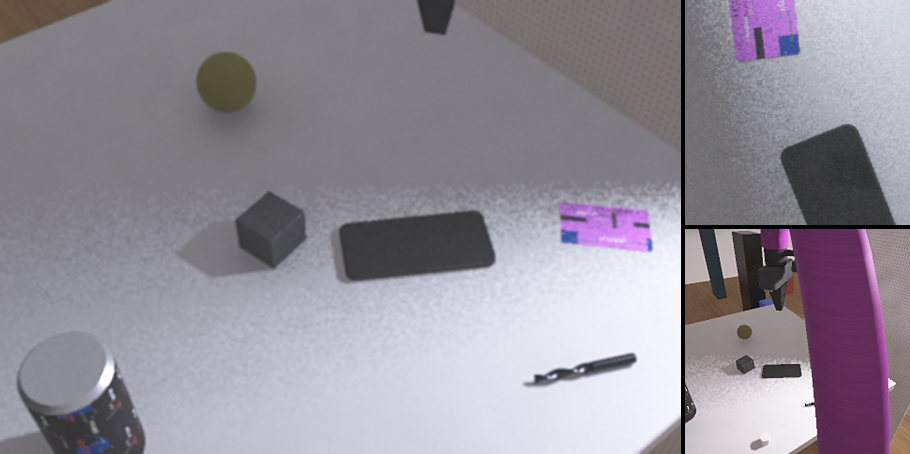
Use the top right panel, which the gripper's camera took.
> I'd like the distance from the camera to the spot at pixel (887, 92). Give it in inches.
14.7in
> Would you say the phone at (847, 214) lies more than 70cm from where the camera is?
nope
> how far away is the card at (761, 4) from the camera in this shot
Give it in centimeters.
39.3cm
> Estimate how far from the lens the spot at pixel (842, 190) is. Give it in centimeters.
36.9cm
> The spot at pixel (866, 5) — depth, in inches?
14.9in
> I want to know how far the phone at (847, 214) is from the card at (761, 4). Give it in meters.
0.187m
